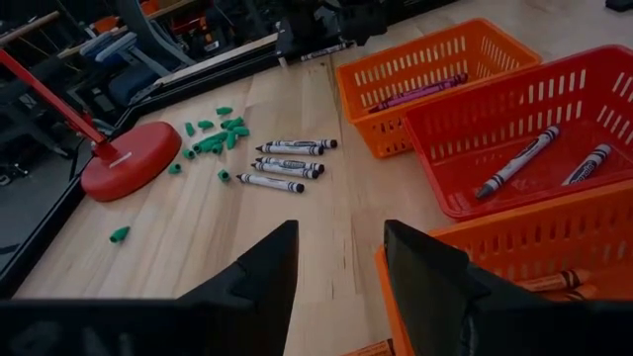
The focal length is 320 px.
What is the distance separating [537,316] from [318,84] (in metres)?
0.44

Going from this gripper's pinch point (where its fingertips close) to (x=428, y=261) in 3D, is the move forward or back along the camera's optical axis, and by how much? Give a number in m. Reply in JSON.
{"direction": "back", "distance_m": 0.034}

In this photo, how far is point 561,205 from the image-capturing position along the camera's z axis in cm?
15.2

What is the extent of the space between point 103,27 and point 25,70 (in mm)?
2670

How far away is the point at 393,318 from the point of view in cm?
14.5

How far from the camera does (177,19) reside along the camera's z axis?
244.6 cm

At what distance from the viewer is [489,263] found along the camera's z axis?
0.17 metres

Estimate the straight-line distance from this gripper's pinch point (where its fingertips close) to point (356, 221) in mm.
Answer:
156

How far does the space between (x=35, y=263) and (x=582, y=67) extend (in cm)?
58.1

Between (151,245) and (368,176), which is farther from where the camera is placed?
(151,245)

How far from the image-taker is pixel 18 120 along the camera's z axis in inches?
111.89

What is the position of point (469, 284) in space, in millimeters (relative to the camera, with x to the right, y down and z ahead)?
(30, 21, 64)

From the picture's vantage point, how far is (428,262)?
7.5 cm

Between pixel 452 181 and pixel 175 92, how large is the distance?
54.0cm

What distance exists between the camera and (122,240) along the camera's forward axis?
35.5 centimetres

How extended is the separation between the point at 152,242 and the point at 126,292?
55 mm

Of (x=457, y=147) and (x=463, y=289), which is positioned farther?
(x=457, y=147)

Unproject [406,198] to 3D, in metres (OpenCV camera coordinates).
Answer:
(0.072, 0.014, 0.263)

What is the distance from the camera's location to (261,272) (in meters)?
0.07

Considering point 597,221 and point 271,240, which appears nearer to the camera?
point 271,240

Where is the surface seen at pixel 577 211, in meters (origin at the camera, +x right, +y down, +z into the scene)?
(0.125, 0.015, 0.154)

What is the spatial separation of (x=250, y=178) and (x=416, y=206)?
0.18 metres

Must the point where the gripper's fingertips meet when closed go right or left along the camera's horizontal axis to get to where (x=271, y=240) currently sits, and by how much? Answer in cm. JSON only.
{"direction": "left", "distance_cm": 2.3}

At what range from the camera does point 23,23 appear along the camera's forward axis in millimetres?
3297

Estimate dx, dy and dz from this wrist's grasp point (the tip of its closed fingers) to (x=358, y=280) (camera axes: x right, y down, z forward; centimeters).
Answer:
(1.8, 5.1, 11.6)

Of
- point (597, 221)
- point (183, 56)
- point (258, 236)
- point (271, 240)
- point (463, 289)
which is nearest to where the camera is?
point (463, 289)

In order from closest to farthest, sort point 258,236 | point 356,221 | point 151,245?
point 356,221 < point 258,236 < point 151,245
